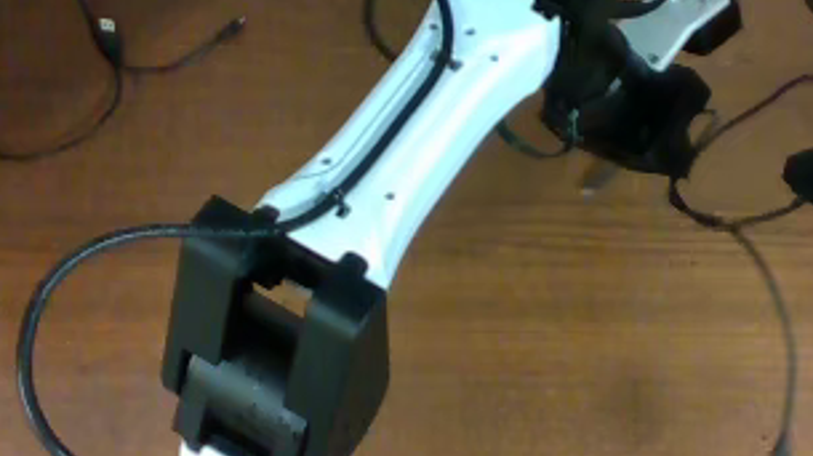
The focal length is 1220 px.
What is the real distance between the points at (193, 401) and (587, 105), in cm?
30.0
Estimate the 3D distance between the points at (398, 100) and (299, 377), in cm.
13.5
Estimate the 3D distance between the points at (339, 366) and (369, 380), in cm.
3.8
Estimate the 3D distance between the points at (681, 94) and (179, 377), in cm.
34.6
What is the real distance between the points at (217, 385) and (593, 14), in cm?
26.4
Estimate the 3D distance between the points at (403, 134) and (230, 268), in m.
0.099
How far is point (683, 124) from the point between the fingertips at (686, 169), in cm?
4.9
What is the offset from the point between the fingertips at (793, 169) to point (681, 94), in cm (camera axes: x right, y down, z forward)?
-5.5, -4.7, 5.5
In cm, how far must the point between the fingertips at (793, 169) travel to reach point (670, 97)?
9.7
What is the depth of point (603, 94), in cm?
73.1
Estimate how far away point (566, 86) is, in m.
0.725
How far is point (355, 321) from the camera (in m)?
0.505
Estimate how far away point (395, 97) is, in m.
0.567
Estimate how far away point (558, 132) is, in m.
0.798
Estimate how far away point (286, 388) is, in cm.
55.2
